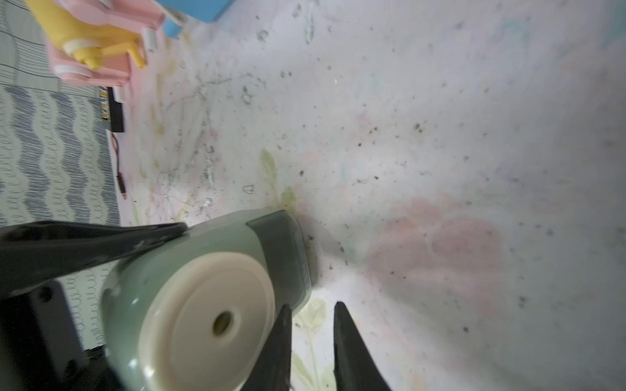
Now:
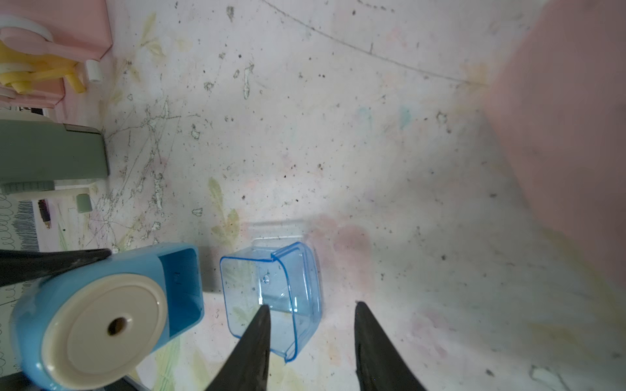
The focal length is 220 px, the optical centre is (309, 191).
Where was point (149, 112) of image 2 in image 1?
[200, 78]
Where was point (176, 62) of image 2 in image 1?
[227, 13]
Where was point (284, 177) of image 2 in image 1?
[358, 146]
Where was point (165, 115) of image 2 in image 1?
[215, 80]
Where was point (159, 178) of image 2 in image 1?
[210, 151]
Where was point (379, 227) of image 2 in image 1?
[525, 224]
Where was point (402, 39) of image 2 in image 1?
out of view
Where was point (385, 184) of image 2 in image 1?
[549, 152]
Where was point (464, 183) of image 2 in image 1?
out of view
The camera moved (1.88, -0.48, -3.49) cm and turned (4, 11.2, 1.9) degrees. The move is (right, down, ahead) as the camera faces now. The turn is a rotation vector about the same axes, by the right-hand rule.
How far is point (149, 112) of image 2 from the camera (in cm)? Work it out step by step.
Same point in image 1: (200, 78)
Lens distortion: small, but non-square pixels can throw off triangulation
Depth ≈ 21.5 cm
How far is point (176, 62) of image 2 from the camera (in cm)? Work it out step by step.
Same point in image 1: (227, 13)
Lens distortion: small, but non-square pixels can throw off triangulation
Depth ≈ 18.9 cm
